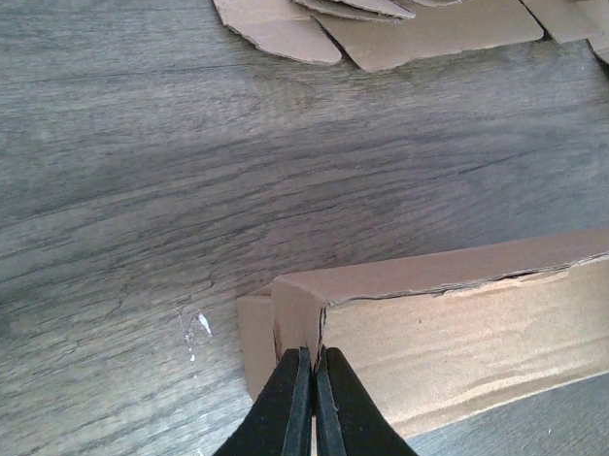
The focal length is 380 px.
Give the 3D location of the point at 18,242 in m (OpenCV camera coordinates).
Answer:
(-0.135, 0.007, 0.181)

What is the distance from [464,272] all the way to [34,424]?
19.3cm

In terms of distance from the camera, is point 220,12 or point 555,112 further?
point 555,112

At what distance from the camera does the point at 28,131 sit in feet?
0.626

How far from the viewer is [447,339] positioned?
0.124 metres

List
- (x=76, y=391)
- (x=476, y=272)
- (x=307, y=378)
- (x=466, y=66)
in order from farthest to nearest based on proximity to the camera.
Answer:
(x=466, y=66) → (x=76, y=391) → (x=476, y=272) → (x=307, y=378)

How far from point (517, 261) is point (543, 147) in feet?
0.638

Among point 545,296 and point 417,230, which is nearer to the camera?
point 545,296

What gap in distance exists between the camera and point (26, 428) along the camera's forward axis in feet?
0.551

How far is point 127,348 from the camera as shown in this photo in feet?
0.605

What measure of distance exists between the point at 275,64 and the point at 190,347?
0.564 ft

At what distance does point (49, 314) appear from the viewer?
17.8 cm

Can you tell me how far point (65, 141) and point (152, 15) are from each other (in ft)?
0.294

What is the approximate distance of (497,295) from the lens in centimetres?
13.1

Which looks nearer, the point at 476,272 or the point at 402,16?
the point at 476,272

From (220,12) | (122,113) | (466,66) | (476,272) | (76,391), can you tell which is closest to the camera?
(476,272)

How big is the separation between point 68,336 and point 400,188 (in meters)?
0.199

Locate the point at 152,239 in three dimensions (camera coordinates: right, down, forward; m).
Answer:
(-0.079, 0.006, 0.197)

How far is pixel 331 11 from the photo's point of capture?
226 millimetres

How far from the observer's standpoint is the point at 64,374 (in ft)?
0.575

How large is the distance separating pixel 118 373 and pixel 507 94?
12.31 inches

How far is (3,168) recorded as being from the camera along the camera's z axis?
0.607ft

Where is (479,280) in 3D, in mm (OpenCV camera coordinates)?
(55, 17, 117)
